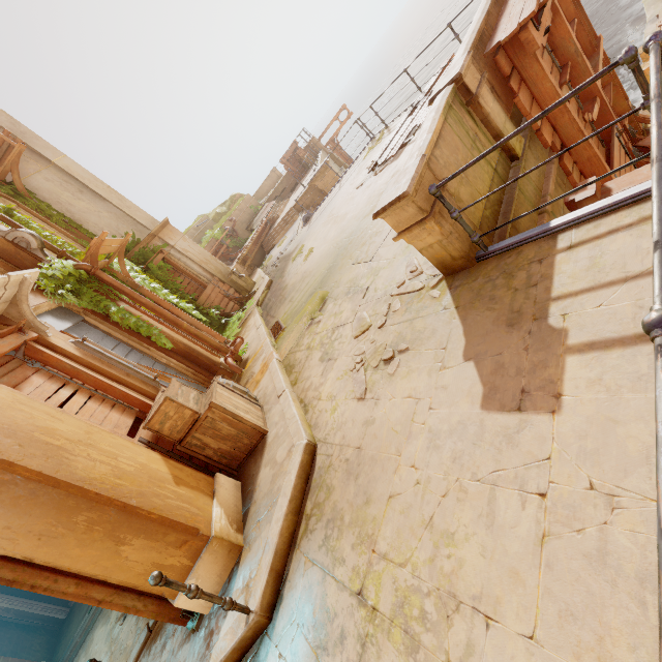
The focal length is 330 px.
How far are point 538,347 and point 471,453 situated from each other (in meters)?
0.96

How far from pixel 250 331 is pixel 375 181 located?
574cm

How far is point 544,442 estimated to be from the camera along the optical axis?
211 cm

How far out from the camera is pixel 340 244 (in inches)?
336

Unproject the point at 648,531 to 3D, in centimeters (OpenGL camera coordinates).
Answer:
(148, -93, -155)

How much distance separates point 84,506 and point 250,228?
77.4ft

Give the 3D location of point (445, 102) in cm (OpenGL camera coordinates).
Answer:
(141, 282, -409)

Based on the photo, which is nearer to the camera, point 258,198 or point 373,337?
point 373,337

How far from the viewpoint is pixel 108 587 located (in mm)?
3377

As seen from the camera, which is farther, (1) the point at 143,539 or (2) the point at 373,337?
(2) the point at 373,337

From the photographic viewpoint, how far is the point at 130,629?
4602mm

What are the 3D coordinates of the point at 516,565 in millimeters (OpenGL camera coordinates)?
(1042, -1315, -1858)

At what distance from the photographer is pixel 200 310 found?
41.9 feet

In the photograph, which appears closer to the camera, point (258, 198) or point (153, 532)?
point (153, 532)

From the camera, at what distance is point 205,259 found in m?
14.5

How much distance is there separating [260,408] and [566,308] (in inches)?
181

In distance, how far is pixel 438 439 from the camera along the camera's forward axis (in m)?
2.75

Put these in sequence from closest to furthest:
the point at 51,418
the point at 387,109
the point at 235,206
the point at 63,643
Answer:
1. the point at 51,418
2. the point at 63,643
3. the point at 235,206
4. the point at 387,109

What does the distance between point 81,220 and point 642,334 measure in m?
15.2

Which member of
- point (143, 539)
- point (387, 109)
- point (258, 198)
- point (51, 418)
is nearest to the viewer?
point (143, 539)

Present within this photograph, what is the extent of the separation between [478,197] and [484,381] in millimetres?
2647

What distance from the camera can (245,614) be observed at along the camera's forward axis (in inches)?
121

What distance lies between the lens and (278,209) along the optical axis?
75.8ft
